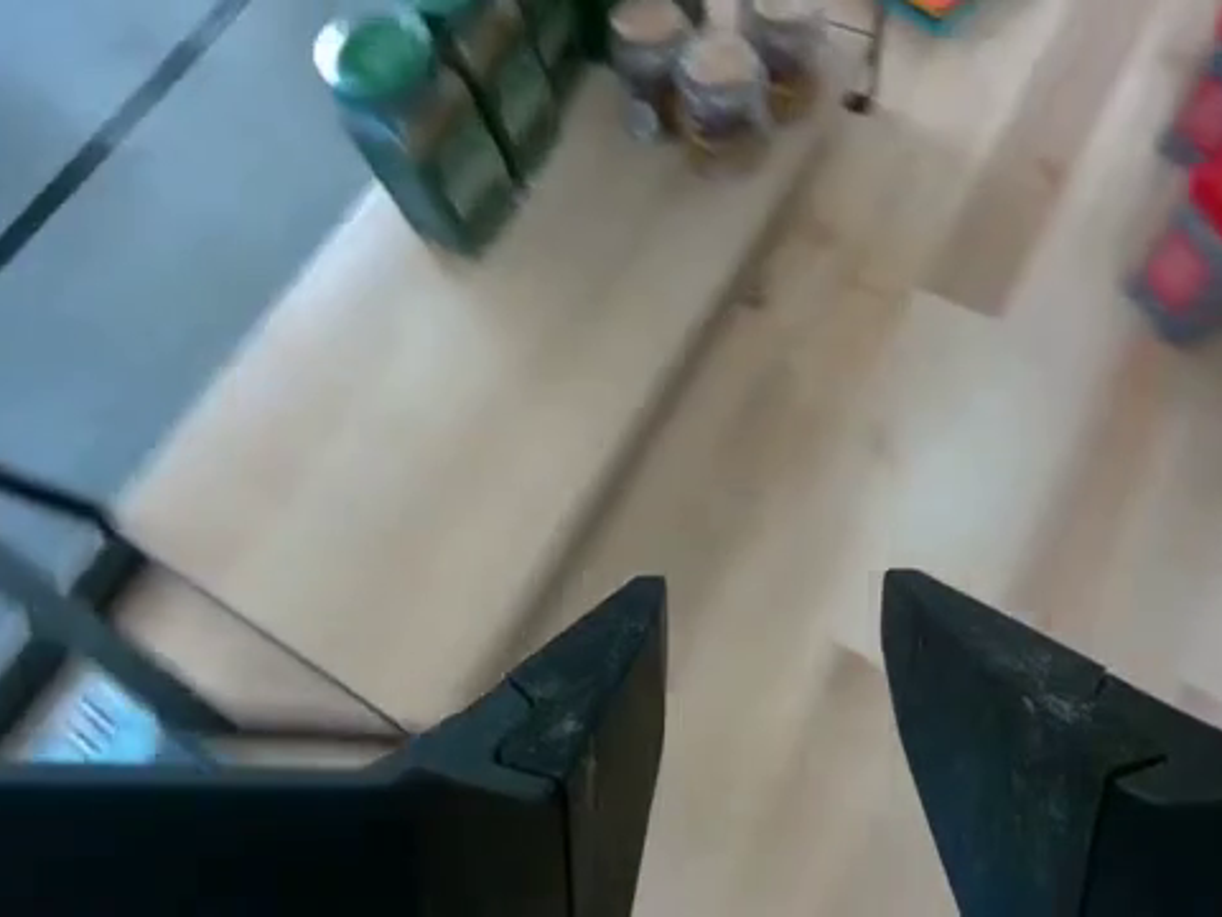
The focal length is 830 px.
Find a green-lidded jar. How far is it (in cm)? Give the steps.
Position in the image: (411, 113)
Opposite edges: (367, 162), (470, 96)
Apparent size = sqrt((470 - 367)^2 + (162 - 96)^2) = 122 px
Actual size ≈ 5.2 cm
Distance from the camera = focal length * actual size / apparent size = 830 * 5.2 / 122 = 35.4 cm
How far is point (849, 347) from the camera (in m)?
0.414
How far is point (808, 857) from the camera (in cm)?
33.3
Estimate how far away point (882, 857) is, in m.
0.330
